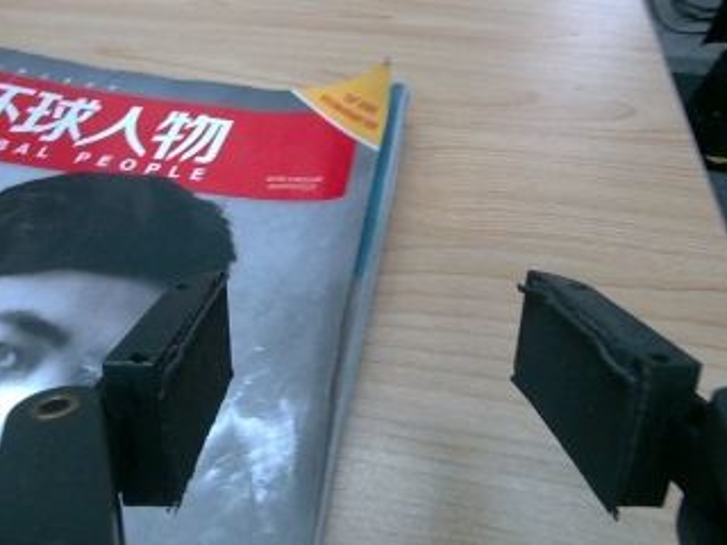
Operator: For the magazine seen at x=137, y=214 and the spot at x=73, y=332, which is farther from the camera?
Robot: The magazine seen at x=137, y=214 is the farther one.
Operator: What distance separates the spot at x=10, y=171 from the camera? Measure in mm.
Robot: Roughly 185 mm.
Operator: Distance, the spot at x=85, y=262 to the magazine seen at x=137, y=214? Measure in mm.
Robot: Roughly 25 mm.
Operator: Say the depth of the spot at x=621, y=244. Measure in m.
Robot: I'd estimate 0.177 m.
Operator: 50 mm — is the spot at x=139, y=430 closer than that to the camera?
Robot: No.
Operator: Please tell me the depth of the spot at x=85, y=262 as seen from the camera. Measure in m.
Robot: Depth: 0.162 m.
